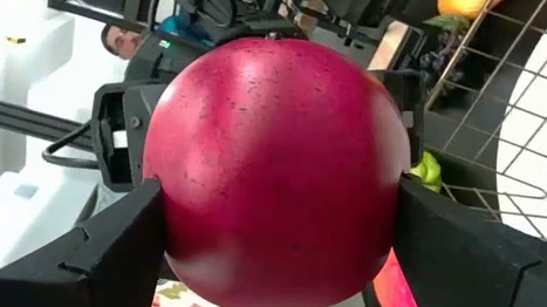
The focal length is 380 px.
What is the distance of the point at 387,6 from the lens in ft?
1.732

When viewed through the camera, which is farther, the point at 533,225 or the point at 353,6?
the point at 353,6

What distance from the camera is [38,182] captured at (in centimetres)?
358.3

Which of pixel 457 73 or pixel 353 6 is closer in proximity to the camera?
pixel 457 73

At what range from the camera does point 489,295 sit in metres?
0.071

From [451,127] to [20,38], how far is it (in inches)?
146.31

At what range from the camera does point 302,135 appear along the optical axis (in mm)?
86

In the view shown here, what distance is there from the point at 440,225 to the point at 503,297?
0.018 metres

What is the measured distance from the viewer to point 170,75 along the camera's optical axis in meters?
0.274

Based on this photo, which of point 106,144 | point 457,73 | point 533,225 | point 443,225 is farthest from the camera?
point 457,73

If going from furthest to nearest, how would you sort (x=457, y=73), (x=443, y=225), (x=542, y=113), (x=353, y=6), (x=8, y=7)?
(x=8, y=7)
(x=353, y=6)
(x=457, y=73)
(x=542, y=113)
(x=443, y=225)

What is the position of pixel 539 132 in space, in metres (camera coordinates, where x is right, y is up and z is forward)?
(0.240, 0.019, 0.355)

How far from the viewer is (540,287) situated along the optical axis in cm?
6.0

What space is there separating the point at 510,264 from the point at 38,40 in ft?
13.836

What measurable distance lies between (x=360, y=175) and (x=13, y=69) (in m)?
4.045

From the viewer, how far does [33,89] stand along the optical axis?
11.386ft

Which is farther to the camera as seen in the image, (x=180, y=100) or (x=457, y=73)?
(x=457, y=73)

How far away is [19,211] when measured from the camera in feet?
11.096

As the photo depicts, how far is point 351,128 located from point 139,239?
0.174 feet

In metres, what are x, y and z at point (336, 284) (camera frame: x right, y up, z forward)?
(0.015, -0.031, 0.094)

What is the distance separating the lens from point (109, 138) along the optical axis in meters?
0.207

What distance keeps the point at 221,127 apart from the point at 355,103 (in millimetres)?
32

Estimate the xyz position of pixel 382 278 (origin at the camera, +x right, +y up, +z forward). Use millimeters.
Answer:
(122, -140, 445)
